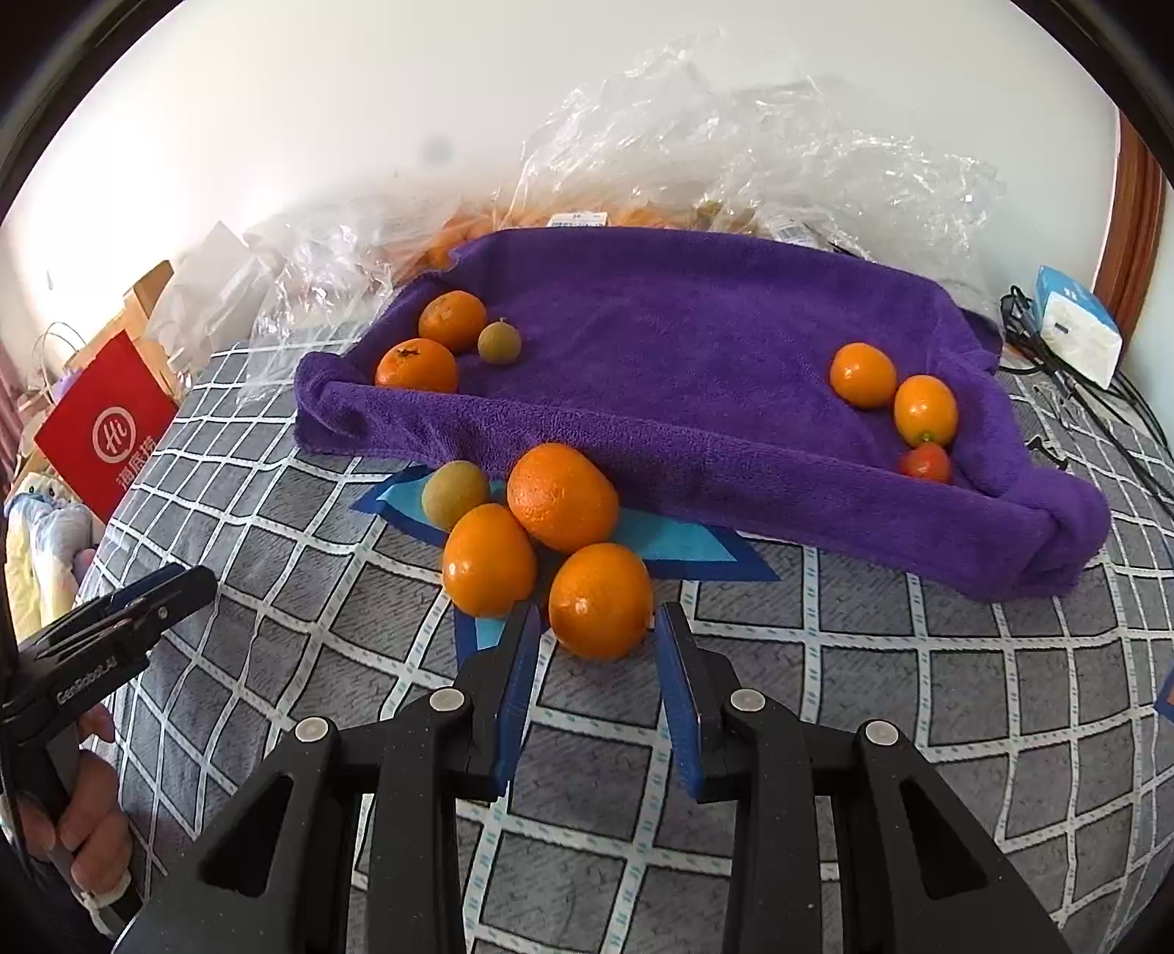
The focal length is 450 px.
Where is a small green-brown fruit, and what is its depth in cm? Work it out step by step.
Location: (453, 494)
Edge pixels: (425, 514), (482, 470)
Apparent size = √((482 − 425)² + (514 − 470)²) = 72 px
True size ≈ 2.7 cm
Depth = focal length × true size / apparent size = 450 × 2.7 / 72 = 16.9 cm
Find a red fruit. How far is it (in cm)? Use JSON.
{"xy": [927, 463], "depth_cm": 14.0}
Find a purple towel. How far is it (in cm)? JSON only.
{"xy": [697, 331], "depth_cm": 23.4}
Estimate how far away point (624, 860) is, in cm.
9.4
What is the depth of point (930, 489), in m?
0.117
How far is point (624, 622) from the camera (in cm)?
12.3
